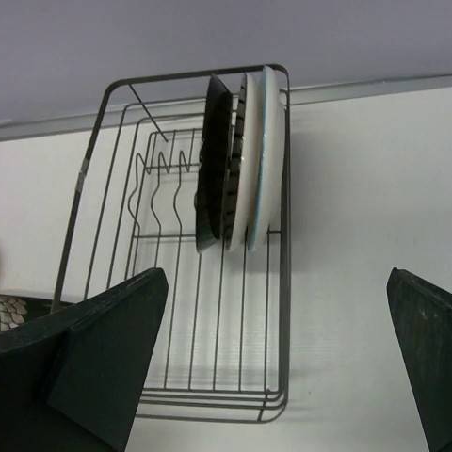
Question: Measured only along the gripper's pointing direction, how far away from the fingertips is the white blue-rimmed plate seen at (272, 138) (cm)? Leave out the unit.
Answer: 18.9

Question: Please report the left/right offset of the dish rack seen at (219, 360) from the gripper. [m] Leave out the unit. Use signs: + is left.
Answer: 0.067

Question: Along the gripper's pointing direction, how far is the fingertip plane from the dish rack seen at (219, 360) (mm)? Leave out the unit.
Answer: 88

